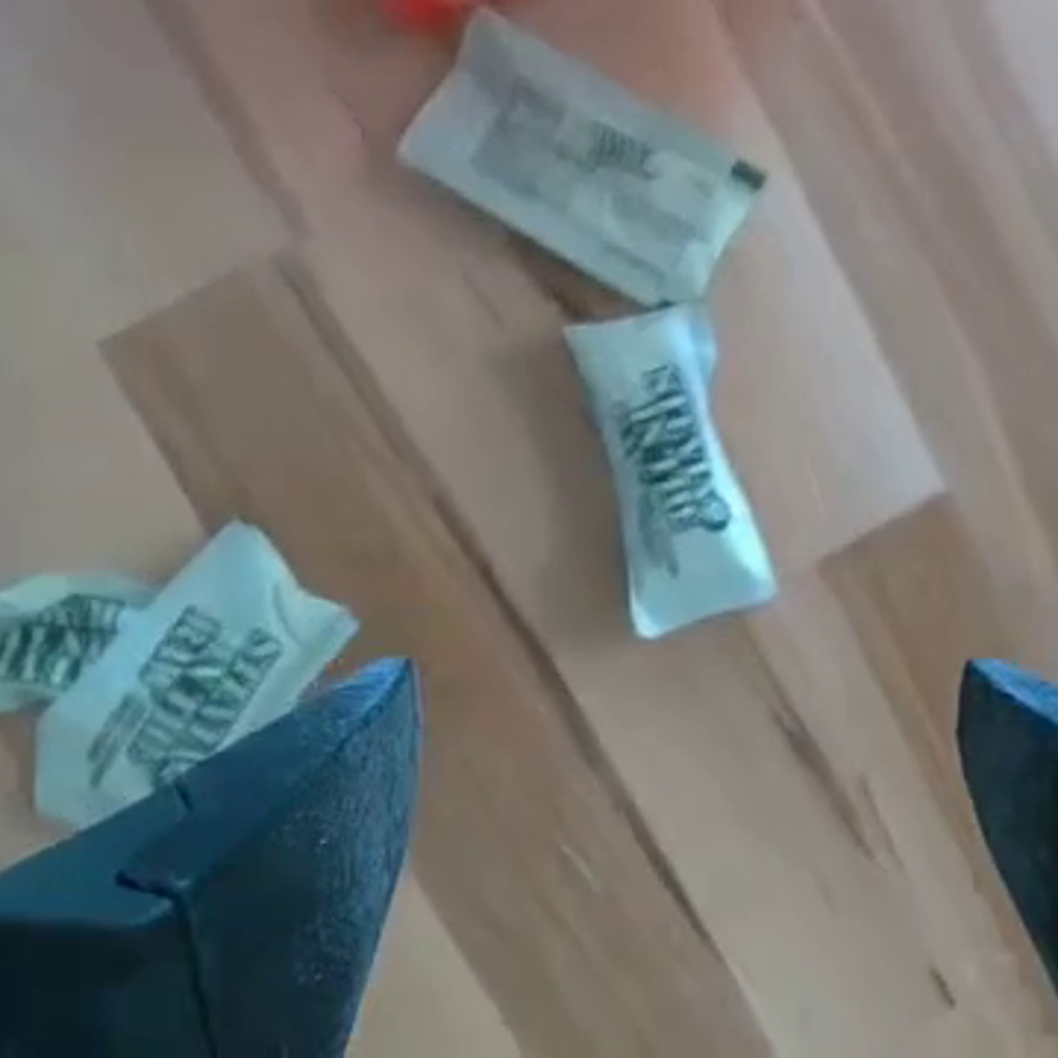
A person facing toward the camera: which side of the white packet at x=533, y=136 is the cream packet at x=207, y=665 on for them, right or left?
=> right
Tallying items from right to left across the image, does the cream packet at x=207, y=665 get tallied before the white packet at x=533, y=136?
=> no
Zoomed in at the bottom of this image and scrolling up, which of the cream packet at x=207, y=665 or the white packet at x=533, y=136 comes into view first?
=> the cream packet
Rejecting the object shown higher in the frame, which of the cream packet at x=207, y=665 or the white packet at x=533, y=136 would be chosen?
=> the cream packet
